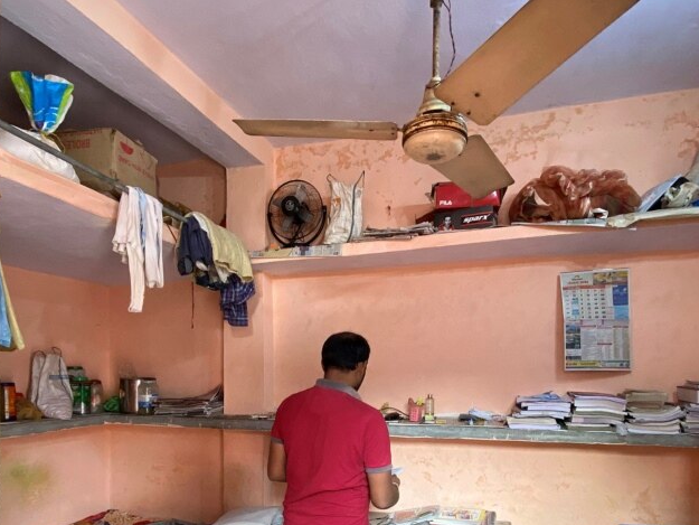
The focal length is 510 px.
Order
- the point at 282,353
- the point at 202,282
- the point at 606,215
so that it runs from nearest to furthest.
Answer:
1. the point at 606,215
2. the point at 202,282
3. the point at 282,353

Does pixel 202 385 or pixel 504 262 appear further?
pixel 202 385

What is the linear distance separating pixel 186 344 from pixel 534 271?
240 cm

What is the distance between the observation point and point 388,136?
1.70 m

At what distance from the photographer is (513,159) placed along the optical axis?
302cm

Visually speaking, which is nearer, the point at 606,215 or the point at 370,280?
the point at 606,215

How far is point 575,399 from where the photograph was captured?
8.57 feet

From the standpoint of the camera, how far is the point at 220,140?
9.74ft

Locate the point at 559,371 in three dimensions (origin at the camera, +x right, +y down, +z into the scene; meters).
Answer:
(1.19, 0.61, 2.86)

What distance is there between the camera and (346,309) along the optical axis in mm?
3297

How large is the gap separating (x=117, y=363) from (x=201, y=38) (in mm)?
2561

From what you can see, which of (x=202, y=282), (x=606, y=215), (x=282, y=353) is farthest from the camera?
(x=282, y=353)

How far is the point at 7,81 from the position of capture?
109 inches

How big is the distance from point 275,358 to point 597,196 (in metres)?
2.18

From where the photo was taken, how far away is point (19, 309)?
328cm

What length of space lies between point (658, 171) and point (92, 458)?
403 cm

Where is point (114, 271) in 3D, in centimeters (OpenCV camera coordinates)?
(-150, 6, 332)

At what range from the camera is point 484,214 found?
274 cm

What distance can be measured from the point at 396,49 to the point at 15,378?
9.65 feet

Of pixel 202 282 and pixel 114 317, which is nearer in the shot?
pixel 202 282

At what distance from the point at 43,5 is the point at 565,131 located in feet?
8.42

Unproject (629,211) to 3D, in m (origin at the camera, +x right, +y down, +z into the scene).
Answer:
(1.39, -0.26, 2.52)

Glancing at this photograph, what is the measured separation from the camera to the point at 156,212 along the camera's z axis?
2.39 metres
